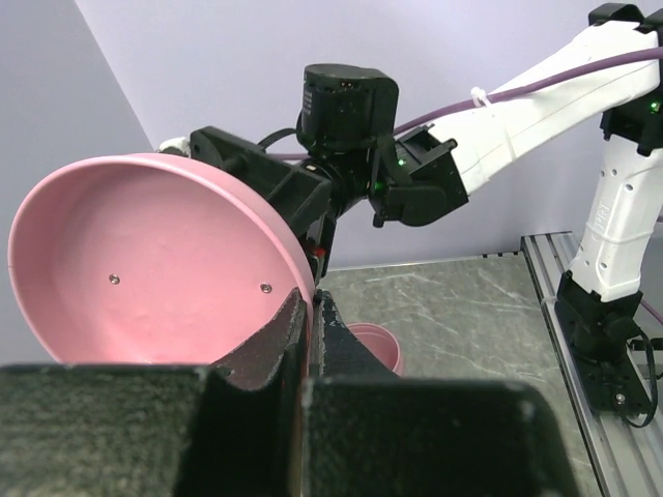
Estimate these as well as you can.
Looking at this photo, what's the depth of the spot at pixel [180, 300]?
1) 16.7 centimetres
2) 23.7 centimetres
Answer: 1)
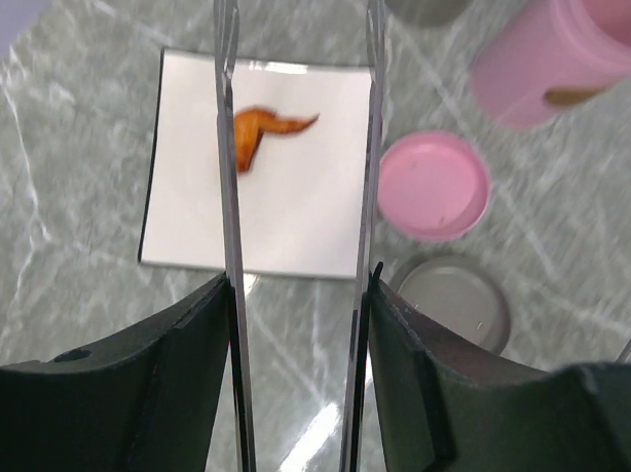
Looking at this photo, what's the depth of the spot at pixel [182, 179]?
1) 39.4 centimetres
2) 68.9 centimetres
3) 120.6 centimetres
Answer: 1)
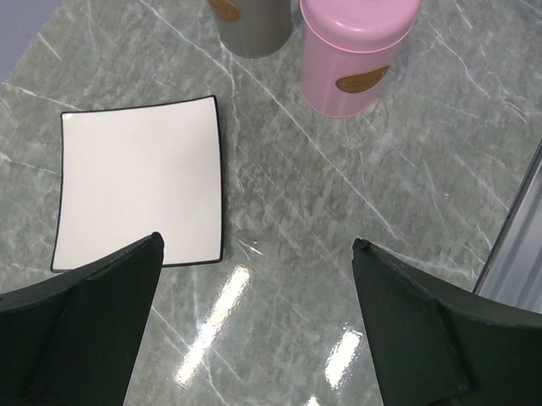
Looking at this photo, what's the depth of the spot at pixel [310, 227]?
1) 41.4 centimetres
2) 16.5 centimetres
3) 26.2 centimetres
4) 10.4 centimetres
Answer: 1)
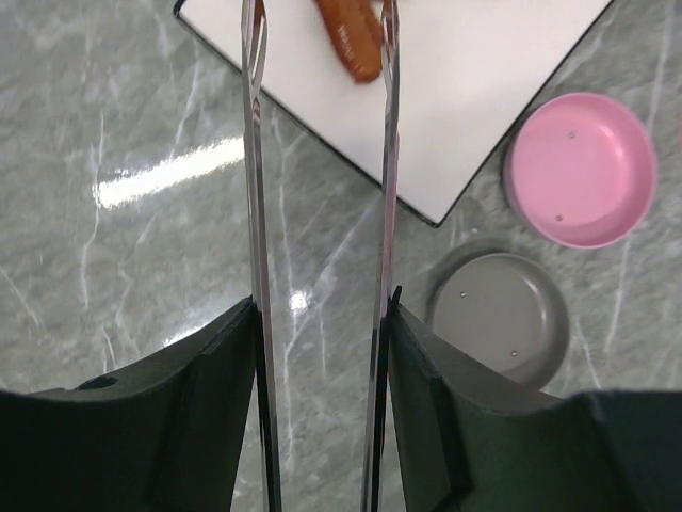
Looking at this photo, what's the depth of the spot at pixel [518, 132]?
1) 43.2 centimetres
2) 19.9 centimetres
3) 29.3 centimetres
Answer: 3)
